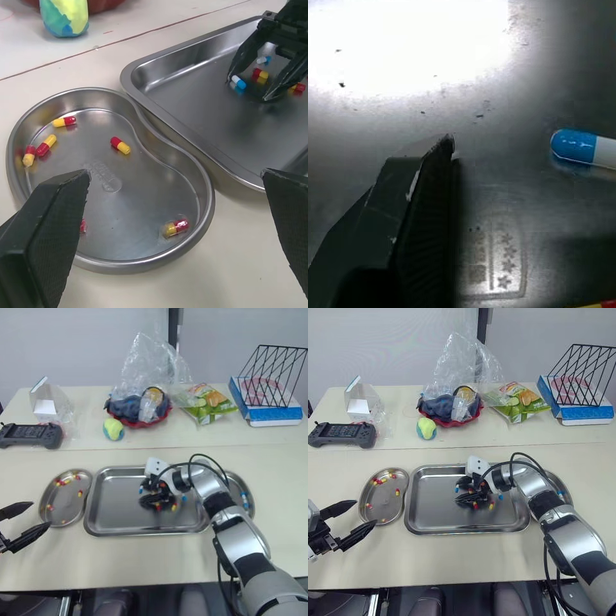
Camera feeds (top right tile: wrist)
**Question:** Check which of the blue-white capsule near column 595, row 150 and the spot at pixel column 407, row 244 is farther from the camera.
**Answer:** blue-white capsule near column 595, row 150

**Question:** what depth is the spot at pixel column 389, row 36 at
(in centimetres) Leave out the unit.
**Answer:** 12.5

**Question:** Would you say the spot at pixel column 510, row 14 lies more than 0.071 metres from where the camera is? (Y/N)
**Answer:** Y.

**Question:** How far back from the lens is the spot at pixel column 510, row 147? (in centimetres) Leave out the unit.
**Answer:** 10.3

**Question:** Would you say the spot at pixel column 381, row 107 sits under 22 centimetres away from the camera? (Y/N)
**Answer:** Y.

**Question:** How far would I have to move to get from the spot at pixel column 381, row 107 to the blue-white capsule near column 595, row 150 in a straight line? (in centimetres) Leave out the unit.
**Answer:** 6.0

